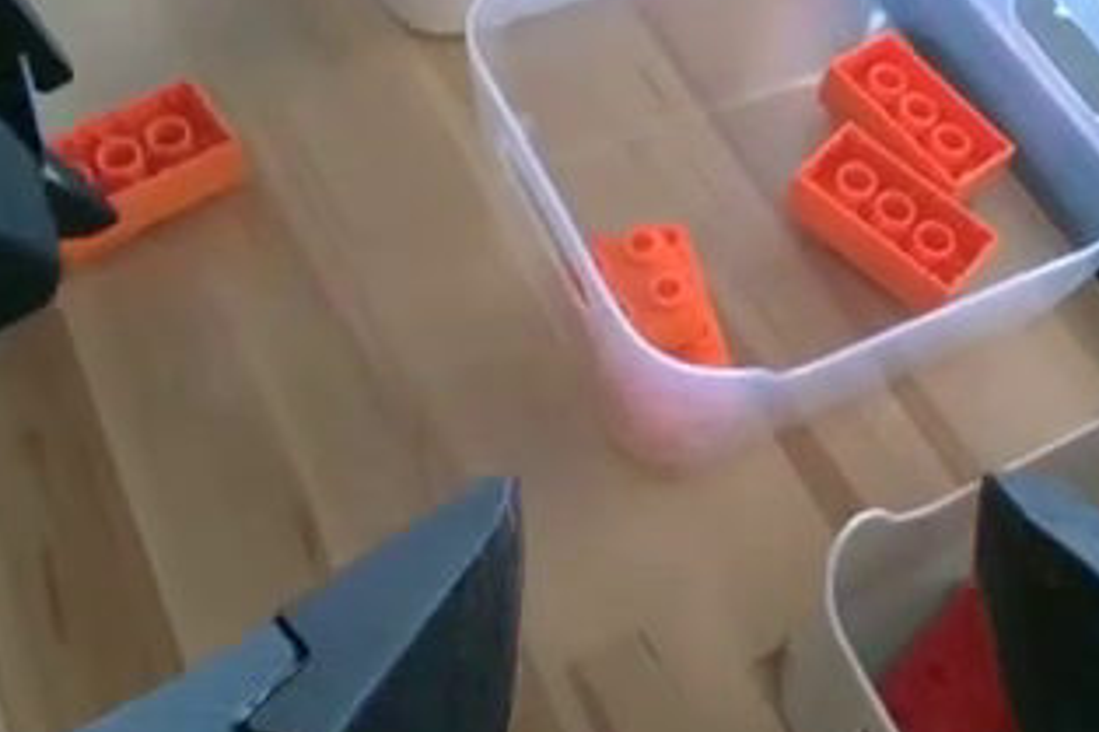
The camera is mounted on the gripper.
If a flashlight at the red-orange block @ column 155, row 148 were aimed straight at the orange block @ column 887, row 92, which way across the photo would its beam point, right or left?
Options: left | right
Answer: right
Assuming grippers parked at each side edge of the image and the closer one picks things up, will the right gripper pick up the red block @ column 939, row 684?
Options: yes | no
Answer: yes
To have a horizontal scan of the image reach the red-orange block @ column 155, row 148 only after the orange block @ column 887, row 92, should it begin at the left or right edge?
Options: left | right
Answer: right
